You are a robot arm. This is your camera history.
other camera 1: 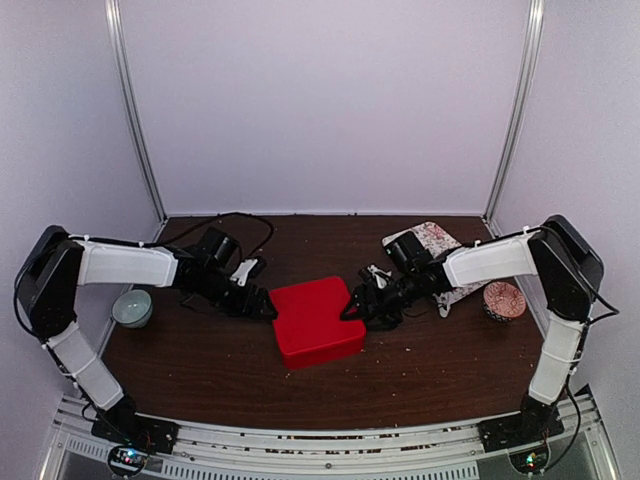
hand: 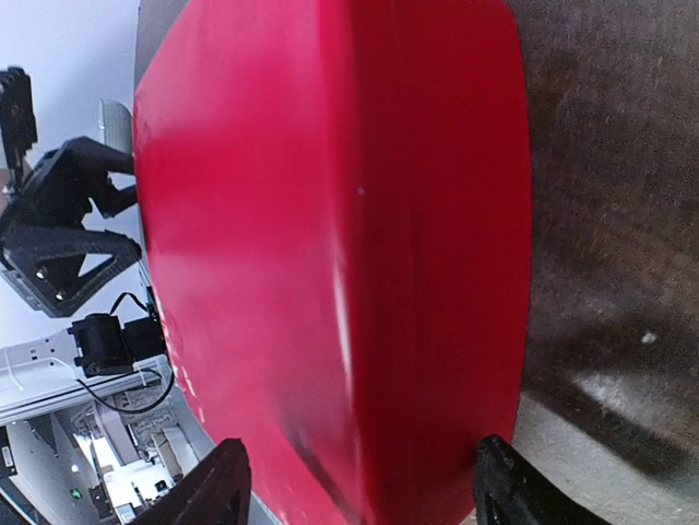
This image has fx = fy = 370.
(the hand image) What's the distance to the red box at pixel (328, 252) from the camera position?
~2.4 inches

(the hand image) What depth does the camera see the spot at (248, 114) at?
~2.8 inches

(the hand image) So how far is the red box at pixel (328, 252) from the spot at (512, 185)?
~1.9 inches

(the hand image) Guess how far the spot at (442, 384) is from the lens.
~2.9 inches

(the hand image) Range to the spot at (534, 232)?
~3.6 inches

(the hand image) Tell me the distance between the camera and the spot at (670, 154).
~2.4 inches

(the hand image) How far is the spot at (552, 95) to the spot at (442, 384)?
~3.0 inches

